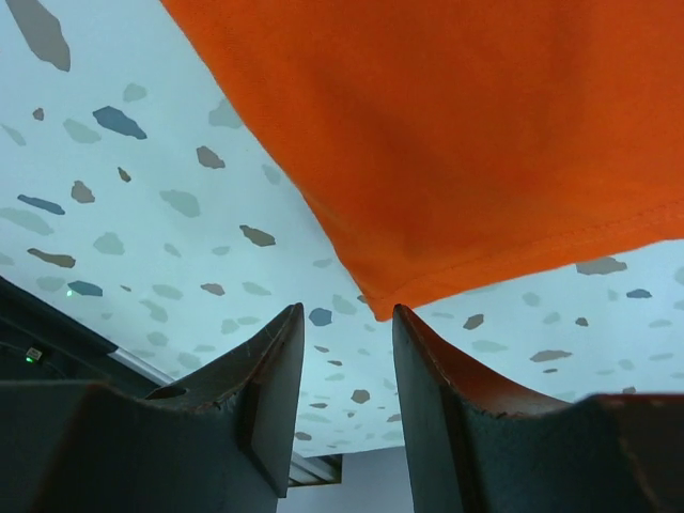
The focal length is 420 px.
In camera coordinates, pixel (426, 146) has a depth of 5.3 in.
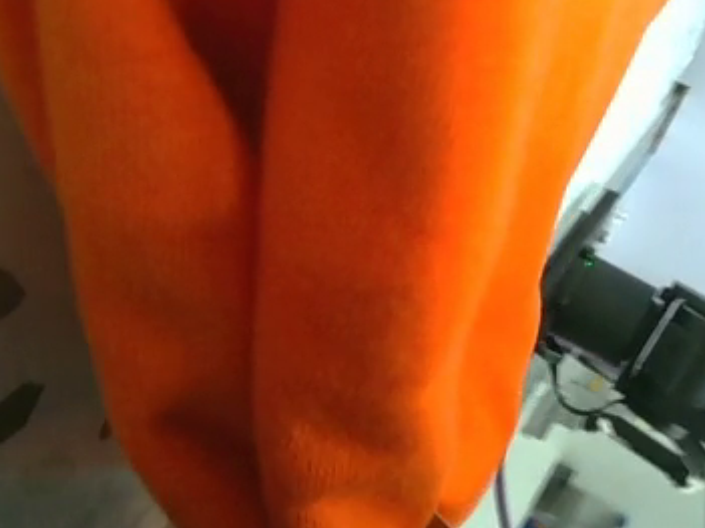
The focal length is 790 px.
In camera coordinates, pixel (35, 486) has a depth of 4.1 in.
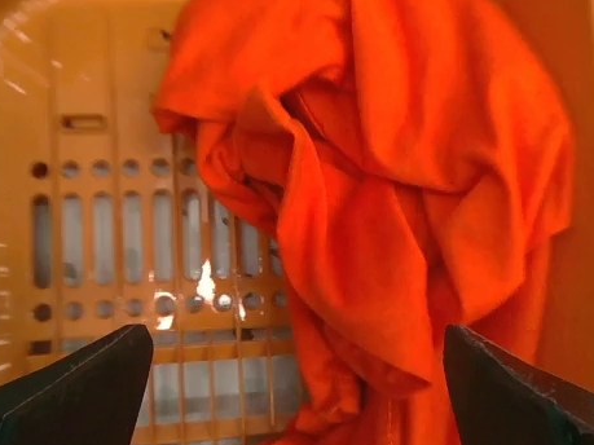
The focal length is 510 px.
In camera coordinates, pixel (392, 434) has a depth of 8.0 in.
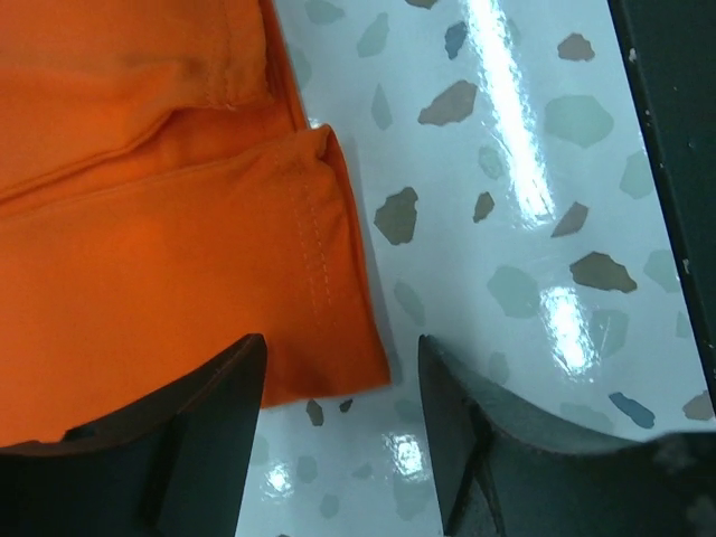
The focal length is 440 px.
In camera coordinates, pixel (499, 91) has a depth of 5.6 in.
